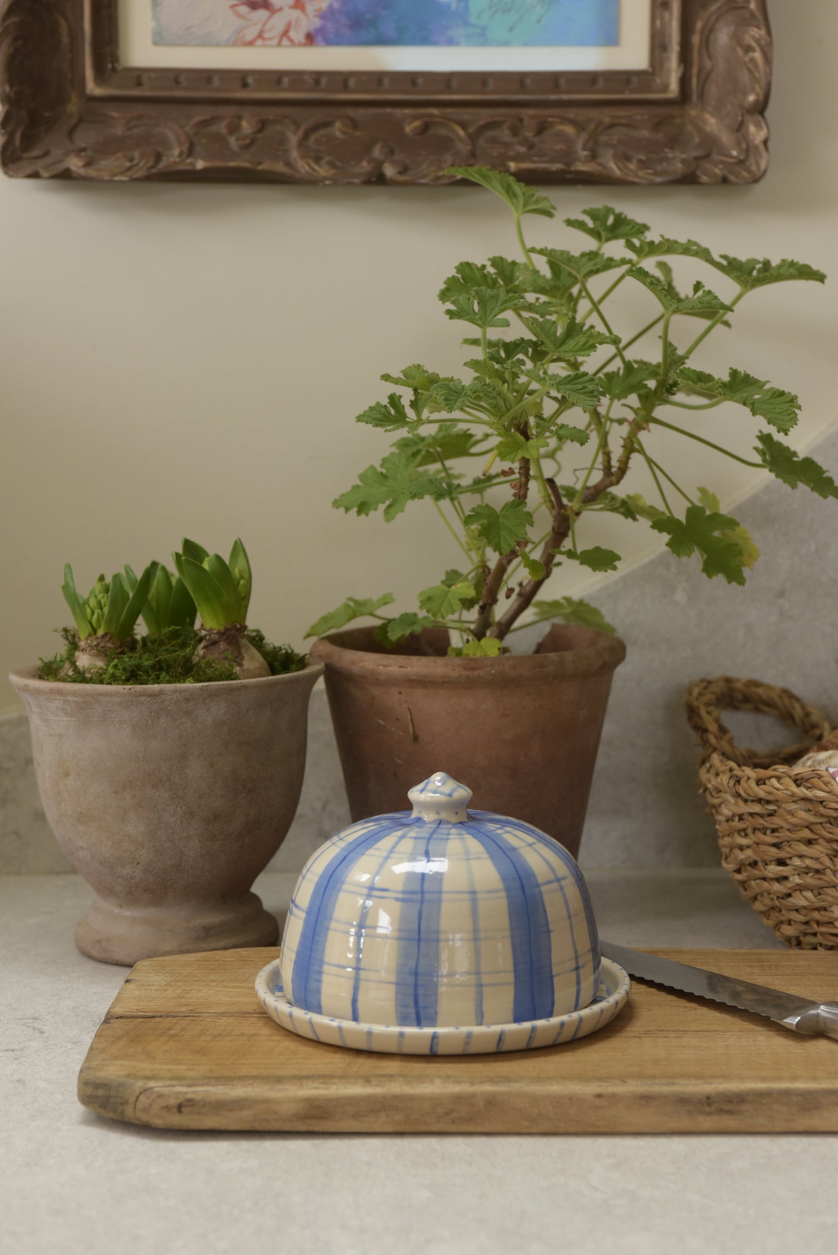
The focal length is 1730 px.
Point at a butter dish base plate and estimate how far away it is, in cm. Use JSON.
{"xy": [447, 1035], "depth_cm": 76.1}
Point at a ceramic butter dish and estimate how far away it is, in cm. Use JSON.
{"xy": [442, 938], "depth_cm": 76.6}
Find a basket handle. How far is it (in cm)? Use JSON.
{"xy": [758, 702], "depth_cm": 114.1}
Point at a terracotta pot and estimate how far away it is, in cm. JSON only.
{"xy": [171, 803], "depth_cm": 93.2}
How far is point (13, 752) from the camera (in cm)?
115.4
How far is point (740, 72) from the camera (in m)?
1.139
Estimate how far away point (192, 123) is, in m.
1.133
